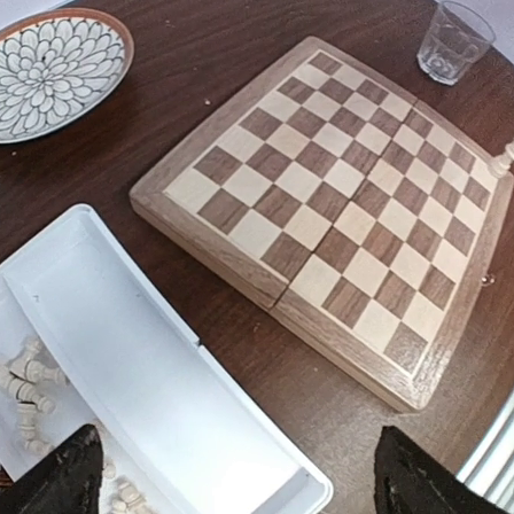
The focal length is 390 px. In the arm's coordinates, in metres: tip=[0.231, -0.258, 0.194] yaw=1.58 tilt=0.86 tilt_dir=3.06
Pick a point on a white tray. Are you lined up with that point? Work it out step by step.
White tray: at (192, 439)
Where the gripper would land if it went straight down: (214, 428)
Offset right in the picture: about -0.016 m
Offset up in the picture: about -0.010 m
Picture right, in the arm's axes = (cos(yaw), sin(yaw)) = (cos(1.58), sin(1.58)) = (-0.009, 1.000)
Picture up, in the arm's axes = (-sin(yaw), cos(yaw)) = (-1.000, -0.009)
Move = offset right * picture right + offset up * picture up = -0.016 * (-0.009, 1.000) + (-0.010) * (-1.000, -0.009) = (0.010, -0.016) m
Target = tip + move = (0.231, -0.258) + (0.010, -0.016) = (0.241, -0.274) m
Length of the move = sqrt(0.010^2 + (-0.016)^2) = 0.019 m
Lined up (within 0.02 m)? 0.019 < 0.02, so yes
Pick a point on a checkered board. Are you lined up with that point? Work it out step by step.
Checkered board: at (326, 192)
Where the gripper would land if it went straight down: (214, 428)
Offset right in the picture: about 0.087 m
Offset up in the picture: about 0.182 m
Picture right, in the arm's axes = (cos(yaw), sin(yaw)) = (cos(1.58), sin(1.58)) = (-0.009, 1.000)
Picture up, in the arm's axes = (-sin(yaw), cos(yaw)) = (-1.000, -0.009)
Move = offset right * picture right + offset up * picture up = 0.087 * (-0.009, 1.000) + 0.182 * (-1.000, -0.009) = (-0.183, 0.085) m
Target = tip + move = (0.231, -0.258) + (-0.183, 0.085) = (0.048, -0.173) m
Length of the move = sqrt((-0.183)^2 + 0.085^2) = 0.202 m
Lined up (within 0.02 m)? 0.202 >= 0.02, so no
